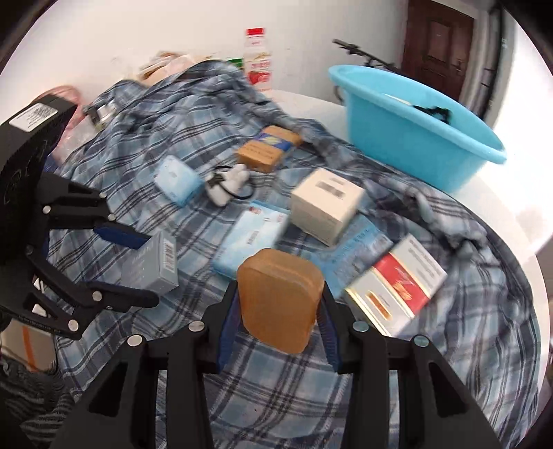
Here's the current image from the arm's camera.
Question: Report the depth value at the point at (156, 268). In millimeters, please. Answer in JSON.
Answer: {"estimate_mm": 134}

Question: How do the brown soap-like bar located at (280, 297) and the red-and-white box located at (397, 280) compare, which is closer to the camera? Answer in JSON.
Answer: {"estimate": "brown soap-like bar"}

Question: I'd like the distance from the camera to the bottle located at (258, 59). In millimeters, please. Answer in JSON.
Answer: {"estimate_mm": 349}

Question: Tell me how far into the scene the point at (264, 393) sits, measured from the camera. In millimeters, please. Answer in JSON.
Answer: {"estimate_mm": 124}

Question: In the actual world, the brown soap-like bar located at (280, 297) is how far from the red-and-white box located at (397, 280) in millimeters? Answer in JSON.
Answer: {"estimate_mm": 113}

